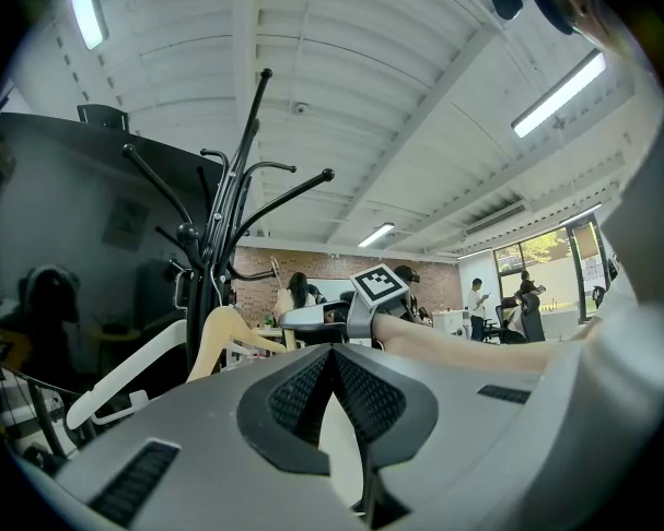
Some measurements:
- Which is further into the scene, the surface at (185, 280) or the surface at (341, 244)?
- The surface at (341, 244)
- distance from camera to the surface at (409, 305)? Give it in centimetres. A rough figure will do.
- 24 cm
- How much distance separates the camera from the surface at (400, 115)? Give it in centimetres. A rough figure will do.
- 117 cm
- Between the surface at (196, 293) and the surface at (295, 202), what's closest to the camera?
- The surface at (196, 293)
